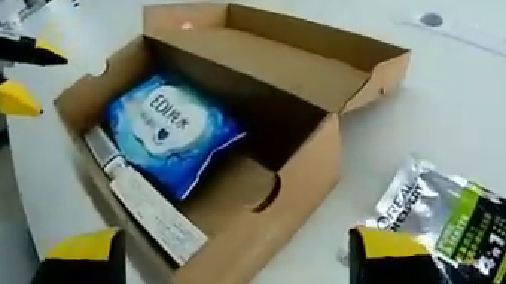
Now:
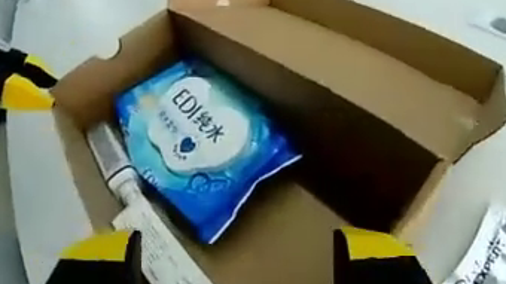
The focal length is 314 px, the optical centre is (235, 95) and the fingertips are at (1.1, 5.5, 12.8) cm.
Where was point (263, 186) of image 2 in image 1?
[218, 157]
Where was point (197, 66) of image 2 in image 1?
[169, 77]
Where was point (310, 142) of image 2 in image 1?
[252, 122]
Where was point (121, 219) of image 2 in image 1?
[114, 184]
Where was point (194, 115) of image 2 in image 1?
[167, 112]
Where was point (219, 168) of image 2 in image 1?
[186, 148]
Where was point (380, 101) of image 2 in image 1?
[303, 87]
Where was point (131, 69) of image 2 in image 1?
[117, 83]
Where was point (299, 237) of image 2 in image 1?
[244, 190]
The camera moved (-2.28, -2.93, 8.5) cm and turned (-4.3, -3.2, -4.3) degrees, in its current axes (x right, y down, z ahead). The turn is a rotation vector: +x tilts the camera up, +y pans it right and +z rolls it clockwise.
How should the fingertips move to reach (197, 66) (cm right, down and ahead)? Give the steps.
In image 1: (169, 77)
Lens distortion: small
Corrected for the turn = (169, 77) rotated by (4.3, 3.2, 4.3) degrees = (189, 49)
Parallax in y = 49 - 66 = -17 px
Pixels from centre = 49 - 95 = -46 px
Depth = (focal length * move down - pixels from centre * move ahead) / parallax = (314 * (-2.93) - (-46) * 8.5) / (-17) = (-920.02 - (-391)) / (-17) = -529.02 / (-17) = 31.1 cm
Right of the camera = (x - centre x) * depth / focal length = (197 - 235) * 31.1 / 314 = -3.8 cm
Down from the camera = (y - centre y) * depth / focal length = (66 - 95) * 31.1 / 314 = -2.9 cm
From the fingertips = (right, down, depth) - fingertips = (-3.8, -2.9, 31.1) - (1.1, 5.5, 12.8) = (-4.9, -8.4, 18.3) cm
Would the fingertips close on that exact spot? no
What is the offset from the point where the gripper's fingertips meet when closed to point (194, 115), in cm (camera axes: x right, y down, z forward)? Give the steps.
In image 1: (167, 112)
Lens distortion: small
Corrected for the turn = (167, 112) rotated by (4.3, 3.2, 4.3) degrees = (185, 84)
Parallax in y = 84 - 115 = -31 px
Pixels from centre = 84 - 95 = -11 px
Depth = (focal length * move down - pixels from centre * move ahead) / parallax = (314 * (-2.93) - (-11) * 8.5) / (-31) = (-920.02 - (-93.5)) / (-31) = -826.52 / (-31) = 26.7 cm
Right of the camera = (x - centre x) * depth / focal length = (194 - 235) * 26.7 / 314 = -3.5 cm
Down from the camera = (y - centre y) * depth / focal length = (115 - 95) * 26.7 / 314 = 1.7 cm
From the fingertips = (right, down, depth) - fingertips = (-3.5, 1.7, 26.7) - (1.1, 5.5, 12.8) = (-4.6, -3.8, 13.9) cm
Would the fingertips close on that exact spot? no
